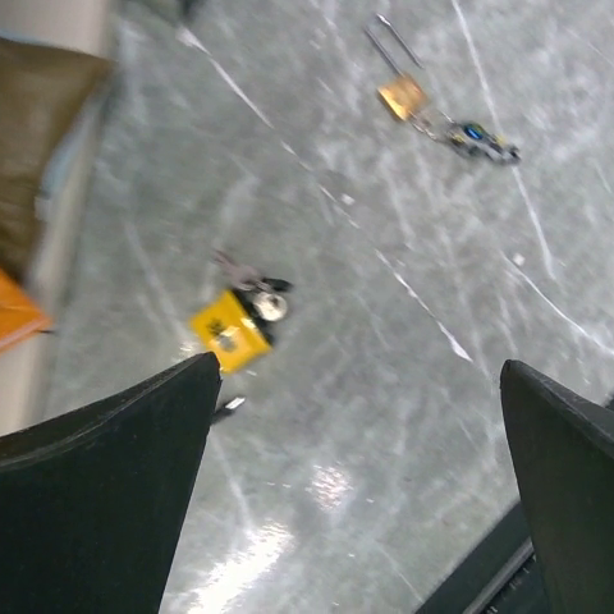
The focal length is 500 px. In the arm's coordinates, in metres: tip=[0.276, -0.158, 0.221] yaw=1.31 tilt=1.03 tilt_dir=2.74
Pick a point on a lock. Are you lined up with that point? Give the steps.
Lock: at (403, 96)
Spot straight below the gripper: (307, 373)
Gap right in the picture ≈ 0.065 m
Gap up in the picture ≈ 0.208 m
Picture right, in the arm's axes = (cos(yaw), sin(yaw)) = (cos(1.31), sin(1.31)) = (0.258, 0.966)
Picture up, in the arm's axes = (-sin(yaw), cos(yaw)) = (-0.966, 0.258)
Move = gap right * picture right + gap up * picture up = 0.065 * (0.258, 0.966) + 0.208 * (-0.966, 0.258) = (-0.184, 0.116) m
Goal = tip + move = (0.276, -0.158) + (-0.184, 0.116) = (0.092, -0.042) m
Distance to move = sqrt((-0.184)^2 + 0.116^2) = 0.218 m
Lined up (within 0.02 m)? 0.218 >= 0.02, so no
